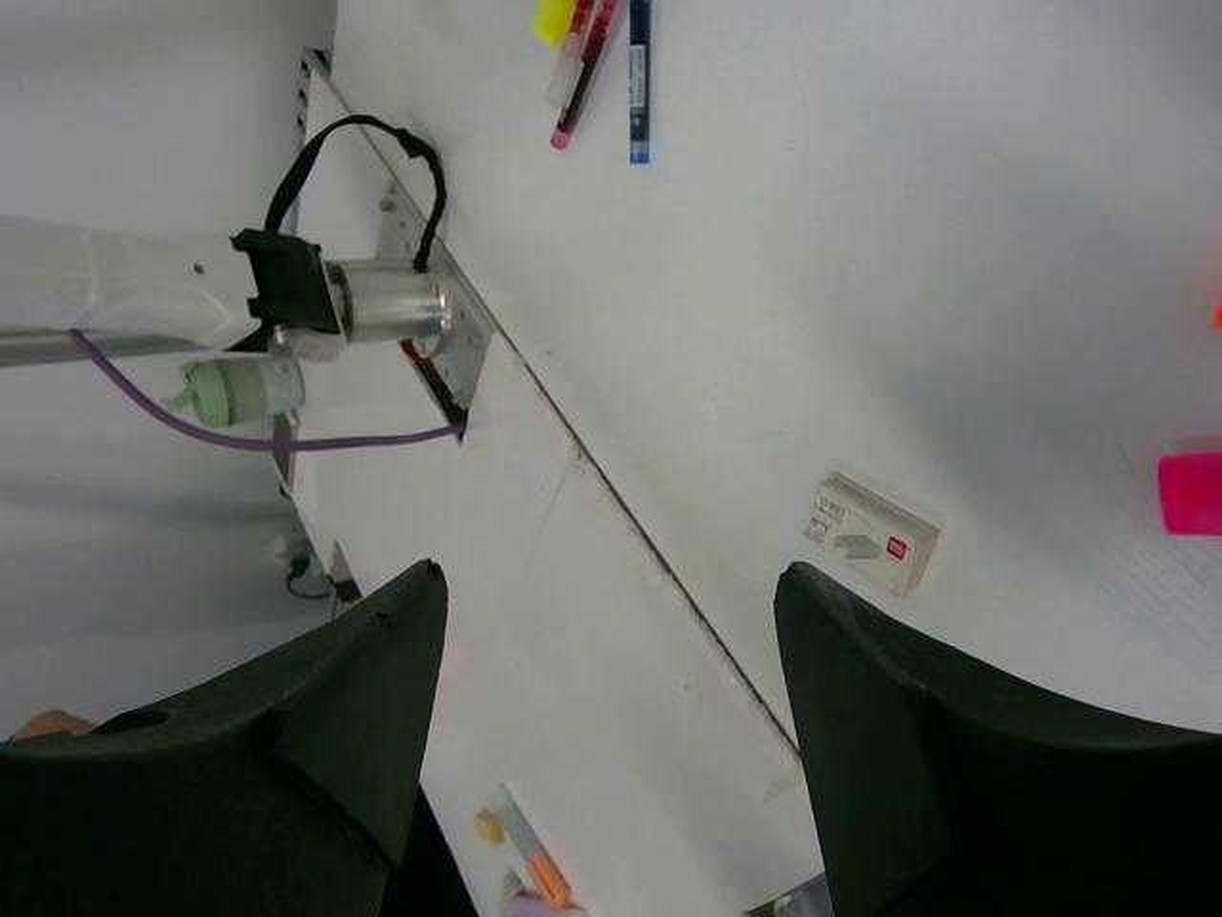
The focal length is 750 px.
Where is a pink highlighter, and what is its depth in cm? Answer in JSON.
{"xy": [1190, 478], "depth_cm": 23.2}
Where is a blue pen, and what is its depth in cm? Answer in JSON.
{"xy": [634, 96], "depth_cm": 39.4}
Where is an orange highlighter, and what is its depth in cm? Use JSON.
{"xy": [554, 889], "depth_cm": 65.7}
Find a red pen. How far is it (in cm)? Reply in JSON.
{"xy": [596, 33], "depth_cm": 39.9}
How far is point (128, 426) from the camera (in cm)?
100.6
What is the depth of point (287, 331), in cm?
53.0
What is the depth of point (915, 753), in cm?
8.2
